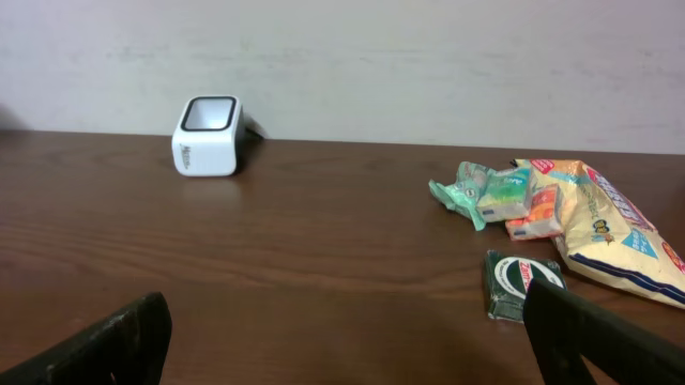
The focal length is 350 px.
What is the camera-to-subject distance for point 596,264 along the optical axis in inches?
11.83

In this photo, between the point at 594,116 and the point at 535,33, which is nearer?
the point at 535,33

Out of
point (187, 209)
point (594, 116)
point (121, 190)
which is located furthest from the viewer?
point (594, 116)

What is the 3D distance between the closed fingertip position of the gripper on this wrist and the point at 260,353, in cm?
20.6

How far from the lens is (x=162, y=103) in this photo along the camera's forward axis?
24.17 inches

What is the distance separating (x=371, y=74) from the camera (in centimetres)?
55.9

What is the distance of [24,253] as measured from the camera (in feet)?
1.19

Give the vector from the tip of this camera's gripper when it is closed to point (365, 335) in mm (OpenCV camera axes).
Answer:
(21, 83, 189)

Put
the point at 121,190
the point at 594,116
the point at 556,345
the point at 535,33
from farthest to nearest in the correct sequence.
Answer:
the point at 594,116, the point at 535,33, the point at 121,190, the point at 556,345

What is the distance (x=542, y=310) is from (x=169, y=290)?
323 mm

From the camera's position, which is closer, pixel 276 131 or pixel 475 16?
pixel 475 16

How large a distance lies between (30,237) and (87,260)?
93 mm

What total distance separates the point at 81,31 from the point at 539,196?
721 millimetres

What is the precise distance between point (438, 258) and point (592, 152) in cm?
43.1

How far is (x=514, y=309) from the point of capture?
28.8 centimetres

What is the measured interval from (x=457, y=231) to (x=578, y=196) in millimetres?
134

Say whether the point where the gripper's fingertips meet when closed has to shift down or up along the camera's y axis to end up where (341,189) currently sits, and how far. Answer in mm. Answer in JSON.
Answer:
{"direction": "up", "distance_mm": 36}

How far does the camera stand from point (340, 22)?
0.52m

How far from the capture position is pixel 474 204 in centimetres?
40.8

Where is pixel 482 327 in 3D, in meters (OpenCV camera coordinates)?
(0.120, 0.115, 0.290)

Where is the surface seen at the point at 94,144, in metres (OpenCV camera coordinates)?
(-0.431, -0.081, 0.606)

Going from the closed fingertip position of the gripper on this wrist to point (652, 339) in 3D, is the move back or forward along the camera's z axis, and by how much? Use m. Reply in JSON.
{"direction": "back", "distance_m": 0.034}

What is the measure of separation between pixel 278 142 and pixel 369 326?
403mm

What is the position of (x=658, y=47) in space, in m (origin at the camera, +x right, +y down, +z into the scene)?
(0.472, -0.212, 0.510)

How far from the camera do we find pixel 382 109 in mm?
587

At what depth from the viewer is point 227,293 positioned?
12.60 inches

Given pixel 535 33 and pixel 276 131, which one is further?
pixel 276 131
